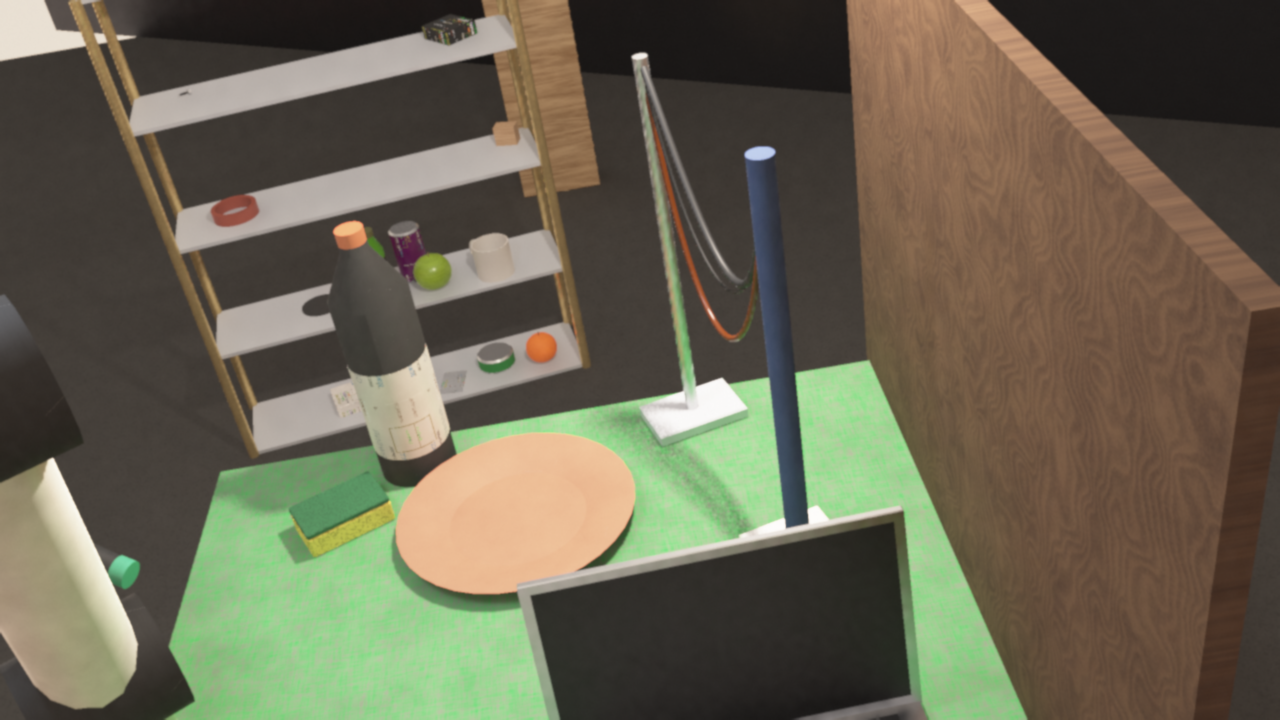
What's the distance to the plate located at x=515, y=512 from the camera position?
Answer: About 1.39 m.
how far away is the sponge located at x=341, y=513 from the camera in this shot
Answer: About 1.38 m.
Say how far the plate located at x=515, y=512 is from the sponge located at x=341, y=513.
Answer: About 0.19 m.
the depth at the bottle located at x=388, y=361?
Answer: About 1.36 m.
